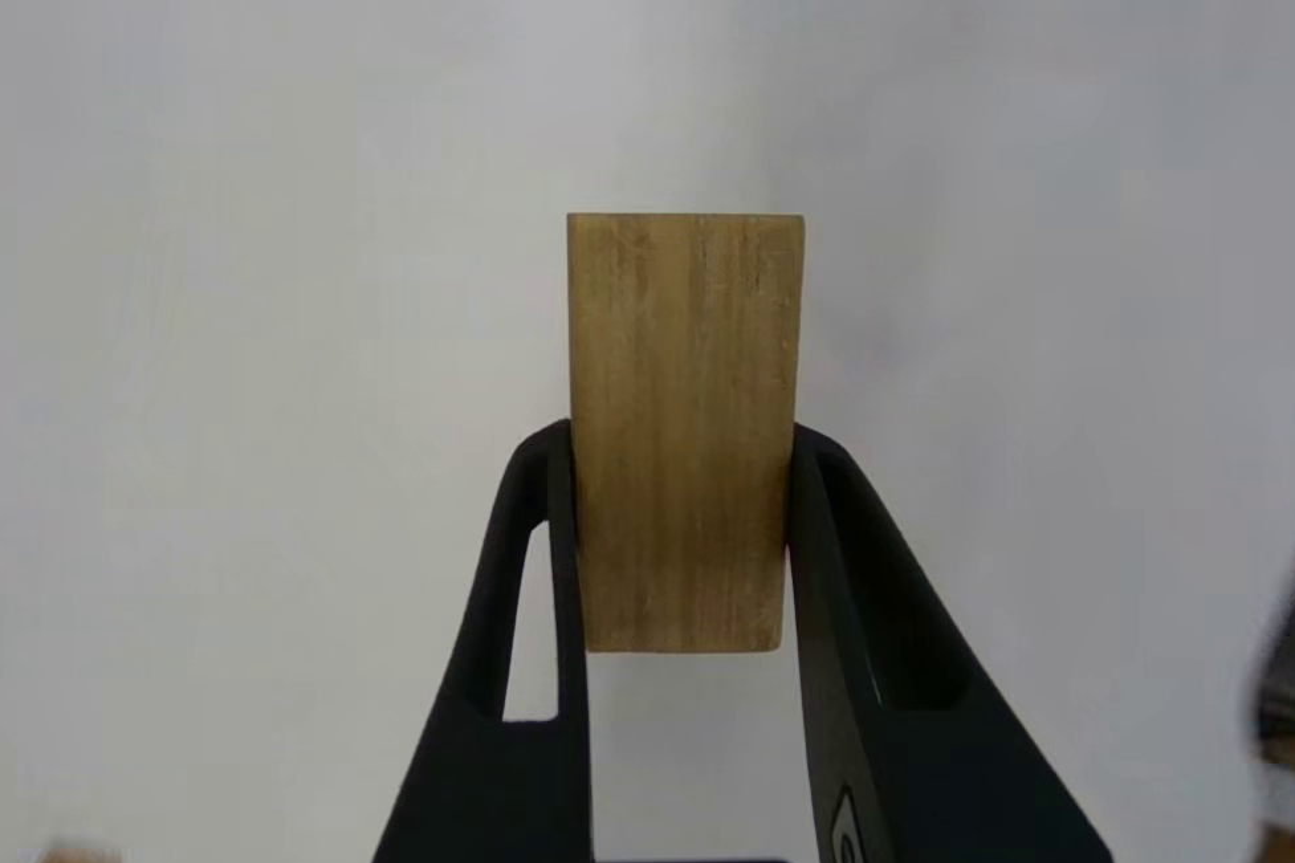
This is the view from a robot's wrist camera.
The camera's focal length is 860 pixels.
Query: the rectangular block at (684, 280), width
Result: ~2.9 cm
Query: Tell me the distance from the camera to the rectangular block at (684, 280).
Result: ~10.5 cm
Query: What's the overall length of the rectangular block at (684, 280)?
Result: ~5.9 cm
